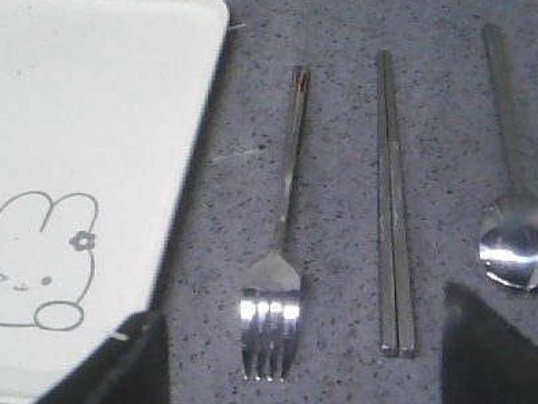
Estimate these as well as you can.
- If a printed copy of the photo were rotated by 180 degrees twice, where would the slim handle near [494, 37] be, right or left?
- right
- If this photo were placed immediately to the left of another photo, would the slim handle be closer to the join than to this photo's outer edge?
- yes
